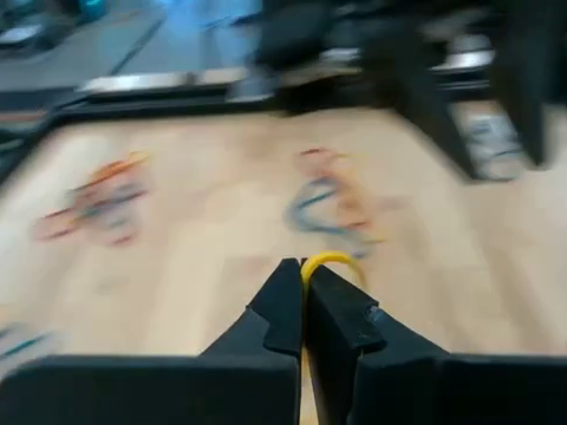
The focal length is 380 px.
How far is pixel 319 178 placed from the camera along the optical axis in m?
0.437

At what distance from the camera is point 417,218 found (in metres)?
0.378

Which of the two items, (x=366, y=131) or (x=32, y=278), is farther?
(x=366, y=131)

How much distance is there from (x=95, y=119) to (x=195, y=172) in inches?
9.45

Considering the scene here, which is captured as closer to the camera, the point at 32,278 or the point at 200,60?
the point at 32,278

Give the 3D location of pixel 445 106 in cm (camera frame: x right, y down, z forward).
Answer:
(7.1, -4.6, 17.1)

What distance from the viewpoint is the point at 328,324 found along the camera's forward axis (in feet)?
0.242

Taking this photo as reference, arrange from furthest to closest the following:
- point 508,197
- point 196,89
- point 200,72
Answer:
1. point 200,72
2. point 196,89
3. point 508,197

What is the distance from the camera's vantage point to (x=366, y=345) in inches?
2.41

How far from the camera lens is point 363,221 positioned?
38.1 cm

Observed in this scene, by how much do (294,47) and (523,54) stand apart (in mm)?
99

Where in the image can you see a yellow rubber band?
[330,266]

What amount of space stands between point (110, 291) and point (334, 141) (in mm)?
316

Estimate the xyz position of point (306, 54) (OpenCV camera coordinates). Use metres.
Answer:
(0.011, -0.076, 0.185)

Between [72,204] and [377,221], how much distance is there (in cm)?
34.0

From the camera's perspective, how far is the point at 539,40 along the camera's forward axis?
0.166 meters

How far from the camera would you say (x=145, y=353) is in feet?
0.976

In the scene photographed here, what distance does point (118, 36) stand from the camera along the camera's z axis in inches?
144.97
